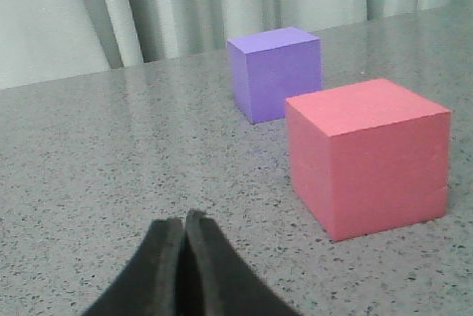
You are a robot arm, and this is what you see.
<question>If the pink-red cube @ x=367, y=142 got shoved away from the purple cube @ x=275, y=64, would it move to the right from the camera's view?</question>
<answer>yes</answer>
<question>Which way could the purple cube @ x=275, y=64 slide in the image and risk hitting the pink-red cube @ x=367, y=142, right or left?</question>
<answer>right</answer>
<question>In standard image coordinates, where y grows downward, which of the pink-red cube @ x=367, y=142 or the purple cube @ x=275, y=64 has the smaller y value?</question>
<answer>the purple cube</answer>
<question>Suppose the purple cube @ x=275, y=64 and the pink-red cube @ x=367, y=142 were shifted, keeping their distances from the camera, so it looked straight through both. Which would be at the back, the pink-red cube @ x=367, y=142 or the purple cube @ x=275, y=64?</question>
<answer>the purple cube</answer>
